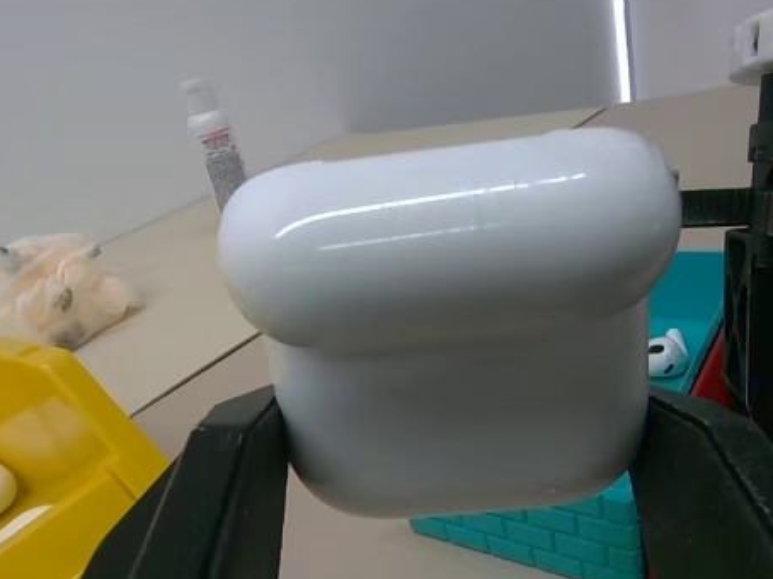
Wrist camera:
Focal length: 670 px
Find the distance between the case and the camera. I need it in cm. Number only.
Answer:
7.0
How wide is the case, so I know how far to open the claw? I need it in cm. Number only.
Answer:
4.7
